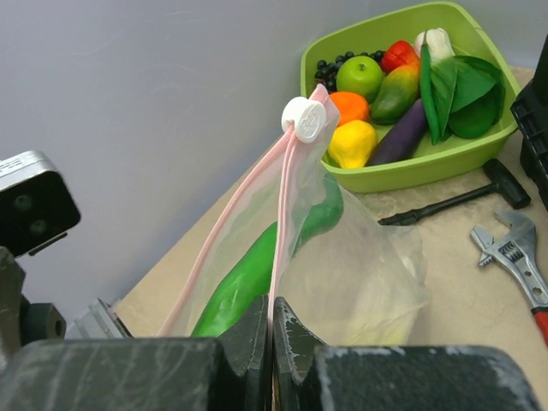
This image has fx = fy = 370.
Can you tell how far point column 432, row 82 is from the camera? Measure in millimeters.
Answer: about 567 millimeters
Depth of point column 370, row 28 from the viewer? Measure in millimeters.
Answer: about 676 millimeters
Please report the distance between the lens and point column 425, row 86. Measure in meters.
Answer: about 0.565 meters
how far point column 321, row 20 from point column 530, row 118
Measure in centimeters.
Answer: about 42.3 centimeters
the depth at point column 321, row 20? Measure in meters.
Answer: about 0.684 meters
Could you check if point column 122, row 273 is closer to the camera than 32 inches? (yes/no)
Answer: yes
